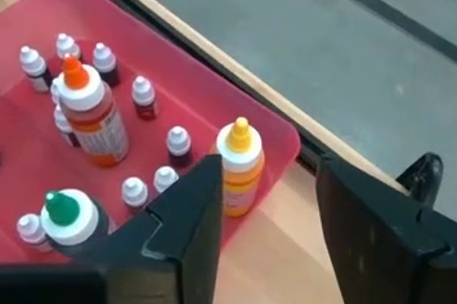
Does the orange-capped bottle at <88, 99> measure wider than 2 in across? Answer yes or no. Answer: no
